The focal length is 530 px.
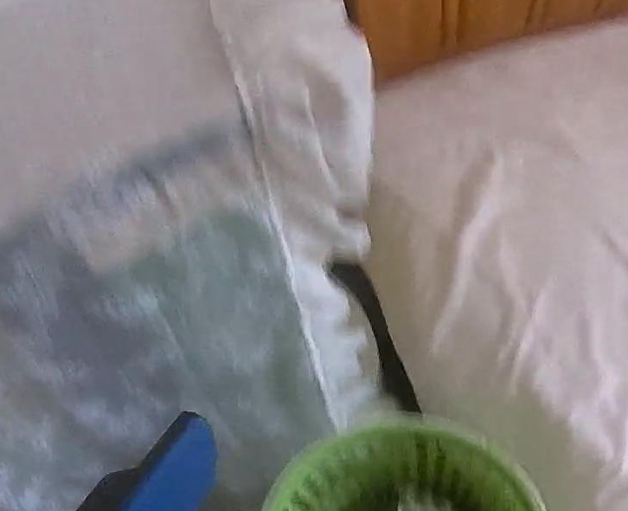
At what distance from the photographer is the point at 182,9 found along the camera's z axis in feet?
1.603

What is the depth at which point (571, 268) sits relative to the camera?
0.598 m

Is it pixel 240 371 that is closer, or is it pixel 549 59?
pixel 240 371

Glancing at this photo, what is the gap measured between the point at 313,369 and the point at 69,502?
39.0cm

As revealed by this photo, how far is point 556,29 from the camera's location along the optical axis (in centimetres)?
88.7

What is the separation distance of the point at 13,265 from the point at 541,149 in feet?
2.270

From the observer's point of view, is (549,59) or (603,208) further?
(549,59)

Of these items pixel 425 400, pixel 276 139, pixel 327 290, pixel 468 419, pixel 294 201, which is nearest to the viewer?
pixel 276 139

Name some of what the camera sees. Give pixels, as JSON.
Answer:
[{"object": "lace-draped stand", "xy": [28, 252]}]

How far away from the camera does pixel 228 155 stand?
376mm

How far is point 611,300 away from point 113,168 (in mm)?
546

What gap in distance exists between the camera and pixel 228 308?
46.3 centimetres

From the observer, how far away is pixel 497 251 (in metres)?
0.629

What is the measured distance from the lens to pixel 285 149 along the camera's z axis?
14.99 inches

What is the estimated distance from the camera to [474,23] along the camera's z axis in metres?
0.828

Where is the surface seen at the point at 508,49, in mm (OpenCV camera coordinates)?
(346, -388, 896)

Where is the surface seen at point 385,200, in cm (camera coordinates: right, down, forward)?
(9.7, -7.5, 72.6)

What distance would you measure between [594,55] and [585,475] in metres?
0.785
